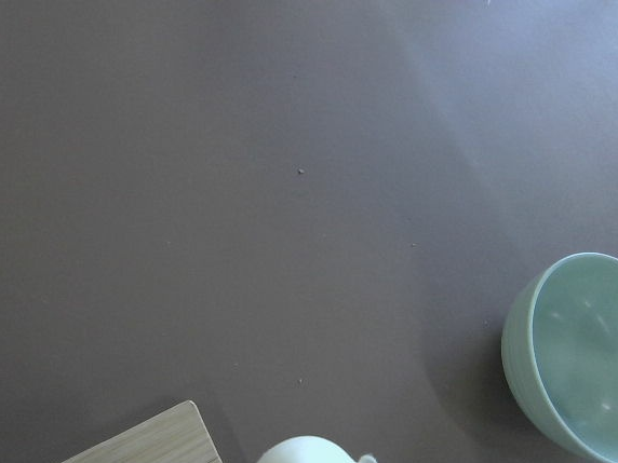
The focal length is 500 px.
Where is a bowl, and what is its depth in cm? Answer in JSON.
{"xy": [561, 334], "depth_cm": 36.1}
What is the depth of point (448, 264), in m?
0.365
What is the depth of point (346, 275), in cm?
33.9
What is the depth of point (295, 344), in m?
0.314
